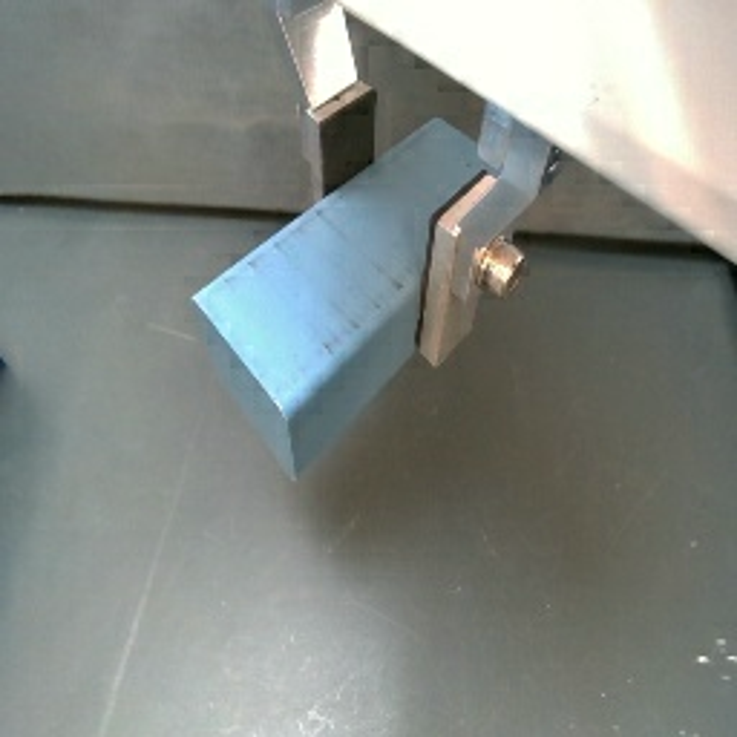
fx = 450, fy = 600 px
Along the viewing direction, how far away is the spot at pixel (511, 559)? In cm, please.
17.1 centimeters.

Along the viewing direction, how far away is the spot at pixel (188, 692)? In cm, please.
15.6 centimeters.

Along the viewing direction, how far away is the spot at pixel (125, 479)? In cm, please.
19.7 centimeters.

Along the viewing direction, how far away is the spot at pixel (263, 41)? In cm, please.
24.7 centimeters.

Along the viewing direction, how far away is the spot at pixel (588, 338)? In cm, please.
21.6 centimeters.

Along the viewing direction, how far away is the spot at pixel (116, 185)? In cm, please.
27.8 centimeters.

